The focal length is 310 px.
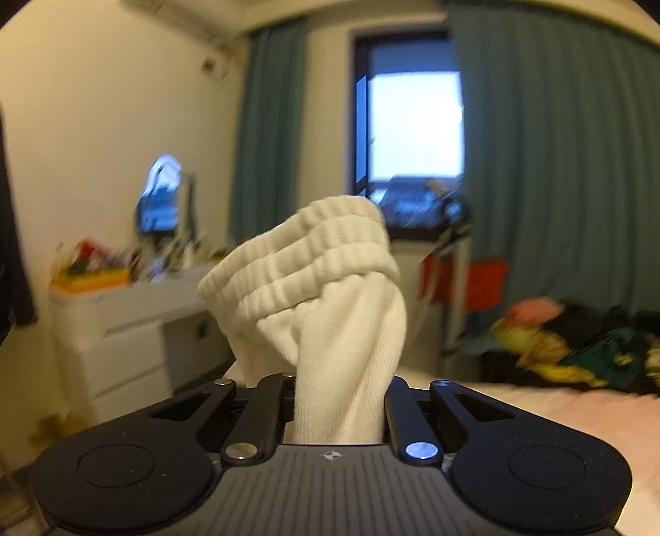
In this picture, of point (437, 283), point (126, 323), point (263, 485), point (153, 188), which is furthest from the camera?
point (153, 188)

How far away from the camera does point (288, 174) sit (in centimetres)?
184.9

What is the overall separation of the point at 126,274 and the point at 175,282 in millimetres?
223

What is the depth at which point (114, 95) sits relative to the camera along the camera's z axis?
1025mm

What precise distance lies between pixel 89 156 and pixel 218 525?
1622 millimetres

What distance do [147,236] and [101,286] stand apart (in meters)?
0.637

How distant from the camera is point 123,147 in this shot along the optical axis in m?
1.178

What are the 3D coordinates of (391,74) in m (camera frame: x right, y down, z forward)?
(0.382, -1.397, 1.638)

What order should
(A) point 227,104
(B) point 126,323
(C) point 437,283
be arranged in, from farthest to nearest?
(A) point 227,104 > (C) point 437,283 > (B) point 126,323

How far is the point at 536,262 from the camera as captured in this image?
130.6 cm

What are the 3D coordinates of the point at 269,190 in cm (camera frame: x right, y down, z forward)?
(-41.1, -63.5, 192.2)

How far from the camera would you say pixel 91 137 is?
3.250 feet

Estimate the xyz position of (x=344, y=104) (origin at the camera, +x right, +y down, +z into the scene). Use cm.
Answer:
(7.5, -114.5, 169.1)

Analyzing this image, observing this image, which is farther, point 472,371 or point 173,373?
point 173,373

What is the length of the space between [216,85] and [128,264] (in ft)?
4.468

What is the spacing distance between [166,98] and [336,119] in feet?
3.468

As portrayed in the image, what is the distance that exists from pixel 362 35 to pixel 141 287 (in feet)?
6.693

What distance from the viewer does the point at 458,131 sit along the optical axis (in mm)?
1535

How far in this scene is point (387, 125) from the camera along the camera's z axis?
1743 mm

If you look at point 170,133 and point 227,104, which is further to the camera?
point 227,104

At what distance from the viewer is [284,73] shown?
174.4 cm

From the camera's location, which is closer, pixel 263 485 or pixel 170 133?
pixel 263 485

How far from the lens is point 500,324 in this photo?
1.238 m
